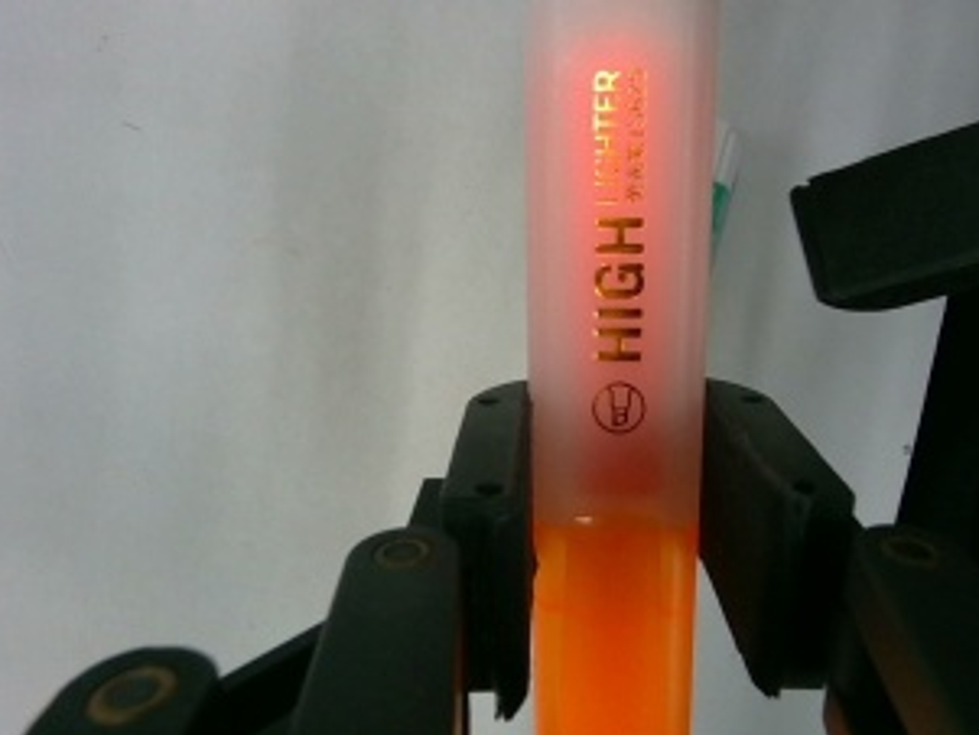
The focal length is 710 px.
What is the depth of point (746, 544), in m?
0.078
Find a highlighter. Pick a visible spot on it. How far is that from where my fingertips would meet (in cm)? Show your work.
Where the fingertips would meet: at (619, 431), depth: about 11.2 cm
Highlighter: at (619, 53), depth: about 7.2 cm
Ahead = object depth - fingertip depth = 7.2 - 11.2 = -4.0 cm
Right of the fingertips: about -0.4 cm
Down from the fingertips: about -4.1 cm
Total distance = sqrt(ahead^2 + right^2 + down^2) = sqrt((-4.0)^2 + (-0.4)^2 + (-4.1)^2) = 5.7 cm
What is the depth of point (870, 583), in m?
0.062
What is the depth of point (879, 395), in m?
0.209
